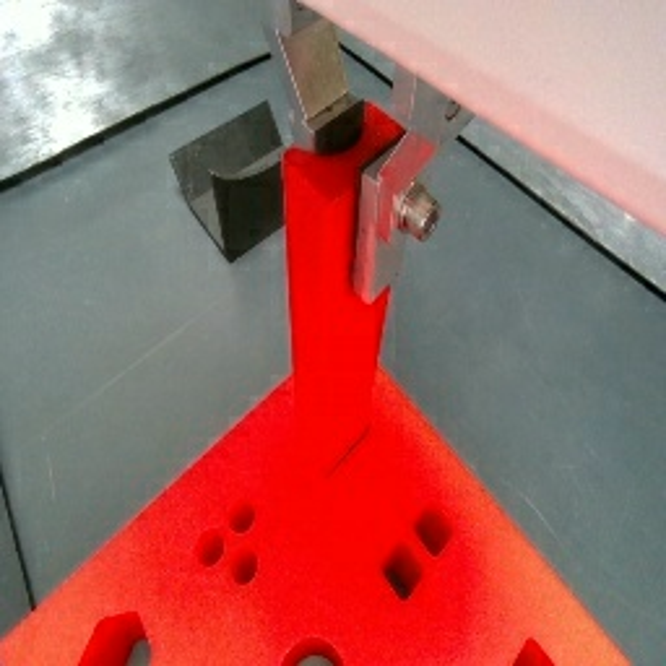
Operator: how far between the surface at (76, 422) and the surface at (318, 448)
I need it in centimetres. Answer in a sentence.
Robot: A string stretched from the surface at (76, 422) to the surface at (318, 448) would measure 20.9 cm.
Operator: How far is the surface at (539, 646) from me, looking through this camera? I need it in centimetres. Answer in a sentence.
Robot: The surface at (539, 646) appears at a camera distance of 19.7 cm.
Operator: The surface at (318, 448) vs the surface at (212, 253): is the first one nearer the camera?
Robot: Yes
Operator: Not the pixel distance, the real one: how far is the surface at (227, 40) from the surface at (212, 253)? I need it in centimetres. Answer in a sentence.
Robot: Measured point to point, the surface at (227, 40) and the surface at (212, 253) are 27.3 cm apart.
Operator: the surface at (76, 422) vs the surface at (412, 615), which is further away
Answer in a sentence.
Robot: In this photo, of the surface at (76, 422) and the surface at (412, 615), the more distant one is the surface at (76, 422).
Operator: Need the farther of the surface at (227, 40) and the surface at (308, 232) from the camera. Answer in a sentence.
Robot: Of the surface at (227, 40) and the surface at (308, 232), the one sitting further away is the surface at (227, 40).
